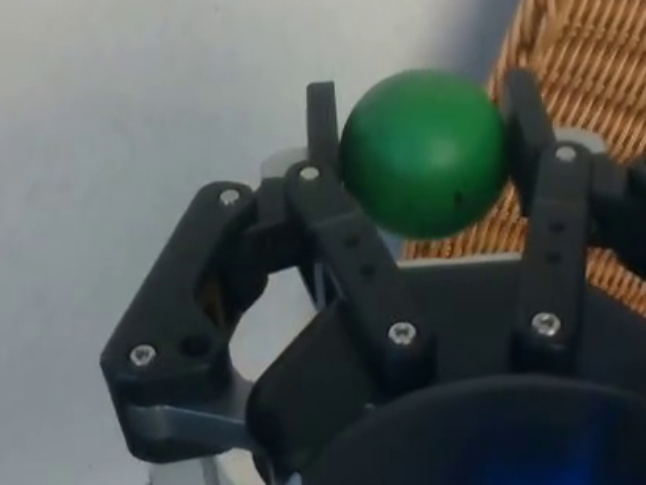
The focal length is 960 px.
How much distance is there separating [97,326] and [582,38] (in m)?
0.28

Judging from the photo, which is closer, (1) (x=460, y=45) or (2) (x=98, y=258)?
(1) (x=460, y=45)

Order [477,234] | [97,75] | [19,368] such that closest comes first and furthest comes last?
[97,75] < [477,234] < [19,368]

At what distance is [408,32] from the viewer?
0.43 metres

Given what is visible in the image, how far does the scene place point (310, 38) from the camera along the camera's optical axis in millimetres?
428

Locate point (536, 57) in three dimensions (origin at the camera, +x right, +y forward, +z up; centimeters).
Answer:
(8.2, 37.5, 7.1)

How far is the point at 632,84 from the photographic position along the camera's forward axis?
0.44 meters

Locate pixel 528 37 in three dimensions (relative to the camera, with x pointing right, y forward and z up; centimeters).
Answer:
(7.8, 37.1, 7.9)

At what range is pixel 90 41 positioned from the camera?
42.0 centimetres

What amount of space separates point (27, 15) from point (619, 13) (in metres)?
0.25

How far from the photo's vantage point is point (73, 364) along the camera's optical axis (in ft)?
1.70

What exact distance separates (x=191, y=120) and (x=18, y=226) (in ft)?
0.34

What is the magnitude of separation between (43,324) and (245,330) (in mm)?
106

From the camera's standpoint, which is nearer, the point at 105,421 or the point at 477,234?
the point at 477,234

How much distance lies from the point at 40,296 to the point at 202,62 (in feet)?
0.51

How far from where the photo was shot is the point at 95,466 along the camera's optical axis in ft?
1.84

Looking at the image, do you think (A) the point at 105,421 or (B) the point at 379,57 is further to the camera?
(A) the point at 105,421

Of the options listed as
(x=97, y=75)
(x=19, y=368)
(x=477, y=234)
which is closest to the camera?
(x=97, y=75)

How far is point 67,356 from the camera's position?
514 mm

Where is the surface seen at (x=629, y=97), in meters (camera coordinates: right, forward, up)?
(0.138, 0.440, 0.066)

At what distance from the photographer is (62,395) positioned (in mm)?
529

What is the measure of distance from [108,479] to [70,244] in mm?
167

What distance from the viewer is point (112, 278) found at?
1.604 feet
